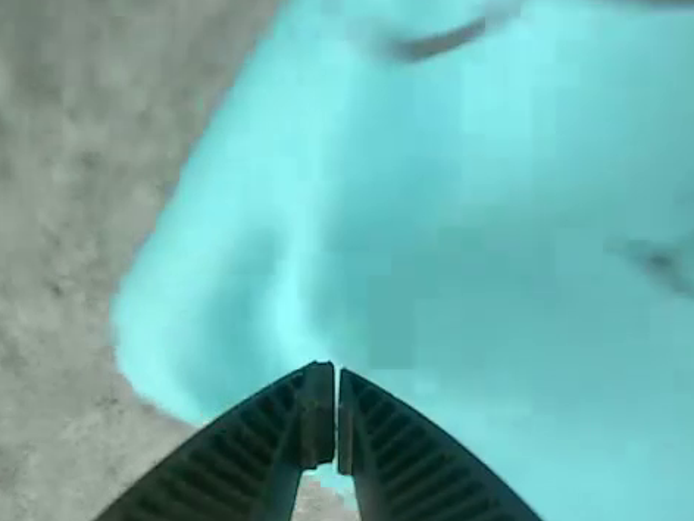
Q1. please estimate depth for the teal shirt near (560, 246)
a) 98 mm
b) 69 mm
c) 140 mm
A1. c

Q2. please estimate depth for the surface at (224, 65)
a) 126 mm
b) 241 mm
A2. a

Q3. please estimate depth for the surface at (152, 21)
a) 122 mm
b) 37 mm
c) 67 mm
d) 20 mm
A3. a

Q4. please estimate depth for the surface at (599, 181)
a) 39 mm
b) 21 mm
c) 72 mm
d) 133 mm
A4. d

